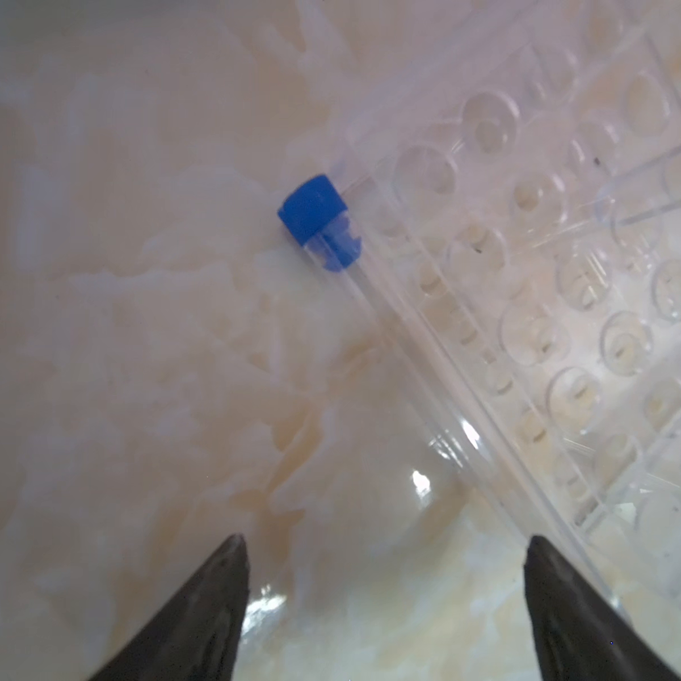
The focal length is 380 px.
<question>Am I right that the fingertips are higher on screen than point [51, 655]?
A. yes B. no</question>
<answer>A</answer>
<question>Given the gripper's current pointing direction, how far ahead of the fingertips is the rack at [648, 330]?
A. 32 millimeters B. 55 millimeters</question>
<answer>B</answer>
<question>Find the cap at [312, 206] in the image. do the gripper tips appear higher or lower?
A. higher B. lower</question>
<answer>B</answer>
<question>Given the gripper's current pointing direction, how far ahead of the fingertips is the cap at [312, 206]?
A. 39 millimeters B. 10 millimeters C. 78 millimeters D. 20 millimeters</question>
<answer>A</answer>
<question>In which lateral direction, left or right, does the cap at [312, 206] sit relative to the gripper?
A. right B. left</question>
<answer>B</answer>
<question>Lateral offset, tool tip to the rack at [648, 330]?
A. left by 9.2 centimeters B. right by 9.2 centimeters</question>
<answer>B</answer>
